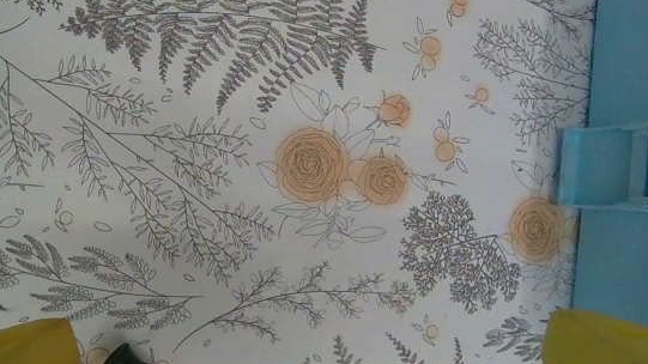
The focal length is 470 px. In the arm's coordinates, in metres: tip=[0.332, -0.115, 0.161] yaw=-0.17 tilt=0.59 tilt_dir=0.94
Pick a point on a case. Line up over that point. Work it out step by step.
Case: pixel (631, 58)
Where the gripper would land: (224, 257)
Gap right in the picture ≈ 0.227 m
Gap up in the picture ≈ 0.106 m
Picture right, in the arm's axes = (cos(yaw), sin(yaw)) = (cos(-0.17), sin(-0.17)) = (0.986, -0.169)
Picture up, in the arm's axes = (-sin(yaw), cos(yaw)) = (0.169, 0.986)
Move = gap right × picture right + gap up × picture up = 0.227 × (0.986, -0.169) + 0.106 × (0.169, 0.986) = (0.242, 0.066) m
New position = tip + move = (0.332, -0.115) + (0.242, 0.066) = (0.574, -0.049) m
Length of the move = √(0.242² + 0.066²) = 0.251 m
Already lined up (within 0.02 m)? 0.251 ≥ 0.02, so no
